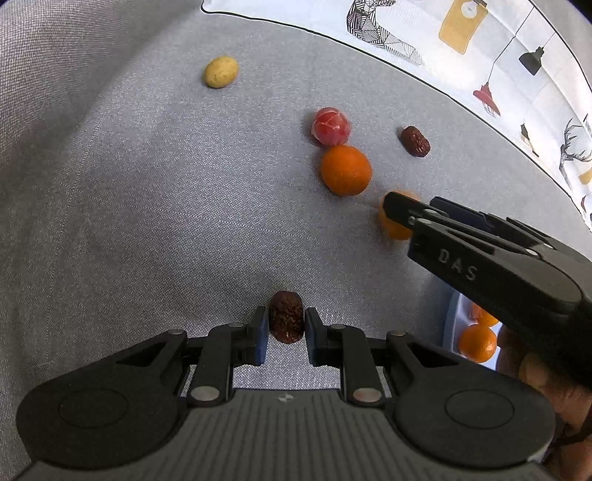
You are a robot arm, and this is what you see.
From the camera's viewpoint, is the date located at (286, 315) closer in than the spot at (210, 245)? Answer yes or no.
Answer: Yes
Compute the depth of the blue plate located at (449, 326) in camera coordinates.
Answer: It's 19.0 centimetres away.
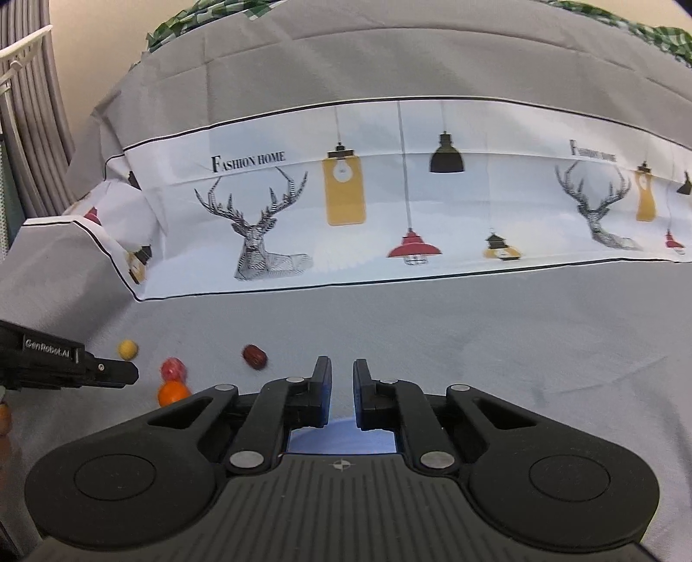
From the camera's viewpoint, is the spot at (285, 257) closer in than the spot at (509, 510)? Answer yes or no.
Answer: No
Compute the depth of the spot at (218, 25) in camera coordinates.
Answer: It's 38.2 centimetres away.
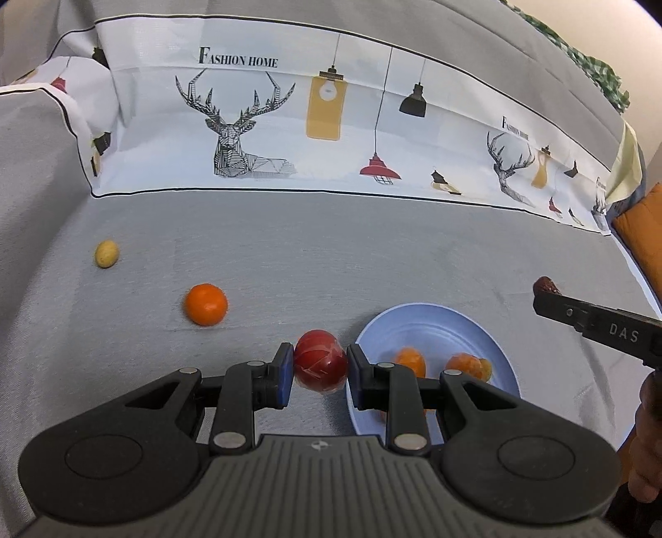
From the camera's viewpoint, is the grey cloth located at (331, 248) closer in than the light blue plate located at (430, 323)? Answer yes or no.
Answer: No
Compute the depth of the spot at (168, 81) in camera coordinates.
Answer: It's 34.3 centimetres away.
